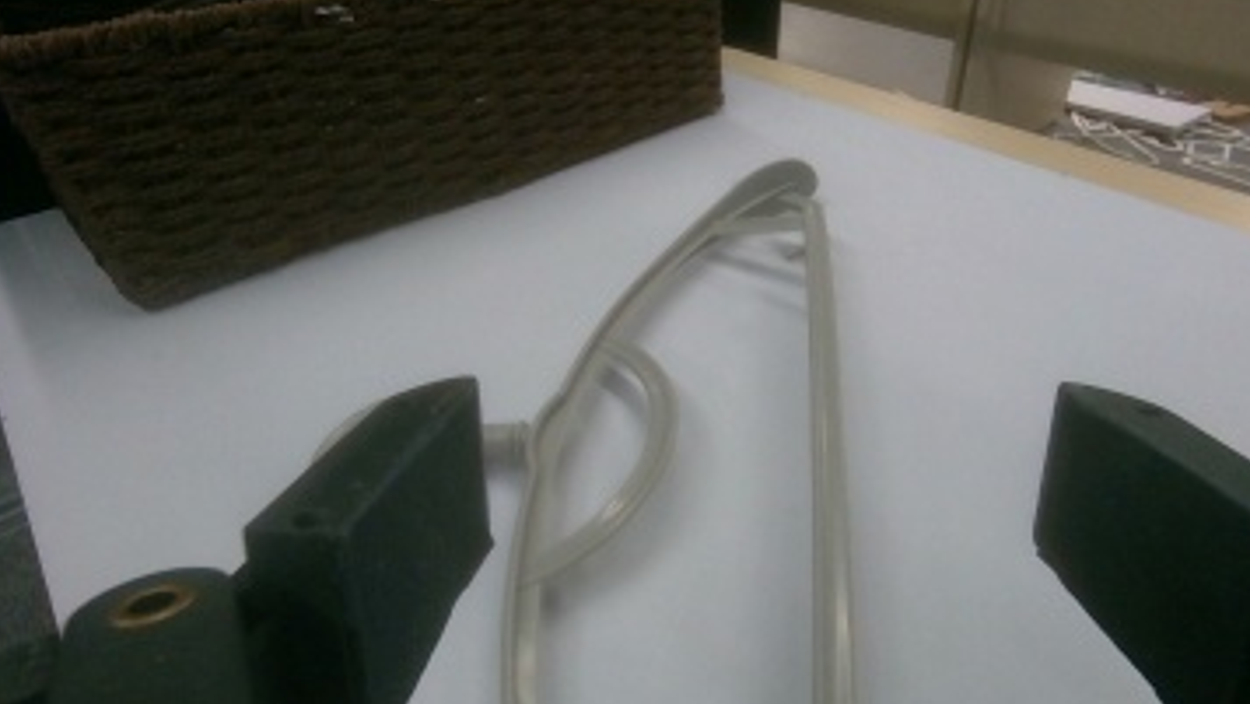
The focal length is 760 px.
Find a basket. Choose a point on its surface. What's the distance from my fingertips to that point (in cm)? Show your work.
Where the fingertips would meet: pixel (751, 426), depth ≈ 11.2 cm
Basket: pixel (264, 127), depth ≈ 34.9 cm
Ahead = object depth - fingertip depth = 34.9 - 11.2 = 23.7 cm
Right of the fingertips ≈ -20.6 cm
Down from the fingertips ≈ -12.0 cm
Total distance = sqrt(ahead^2 + right^2 + down^2) = sqrt(23.7^2 + (-20.6)^2 + (-12.0)^2) = 33.6 cm
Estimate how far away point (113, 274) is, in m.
0.341
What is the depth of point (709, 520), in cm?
25.2
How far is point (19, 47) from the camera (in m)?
0.286
